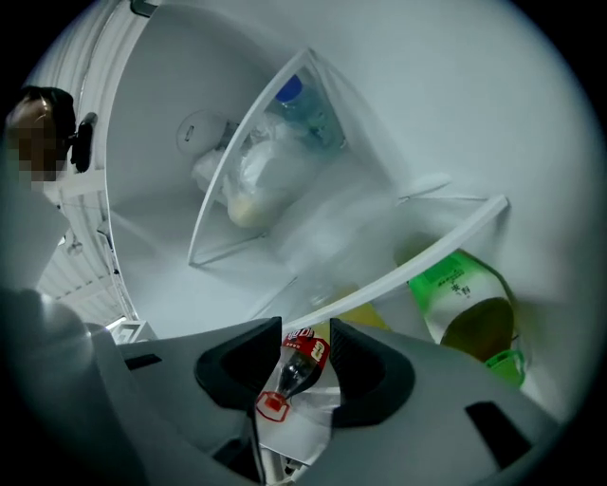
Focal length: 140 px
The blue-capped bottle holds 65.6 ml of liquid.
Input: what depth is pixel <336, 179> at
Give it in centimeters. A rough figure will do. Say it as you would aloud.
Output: thirty-seven centimetres
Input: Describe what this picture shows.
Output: A fisheye view shows a gripper with black fingers at a bottle of dark drink, in front of a white interior with curved dividers holding bottles and clear plastic bags, with a person at the left edge.
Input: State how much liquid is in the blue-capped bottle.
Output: The blue-capped bottle holds 65.6 ml of liquid.
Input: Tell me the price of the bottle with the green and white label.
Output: Can't tell from the photo.
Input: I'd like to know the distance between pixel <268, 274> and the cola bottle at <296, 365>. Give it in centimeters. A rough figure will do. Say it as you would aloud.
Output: twenty-six centimetres
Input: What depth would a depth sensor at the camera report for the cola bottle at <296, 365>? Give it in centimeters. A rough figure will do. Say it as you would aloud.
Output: twenty-two centimetres
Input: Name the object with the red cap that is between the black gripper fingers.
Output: A cola bottle.
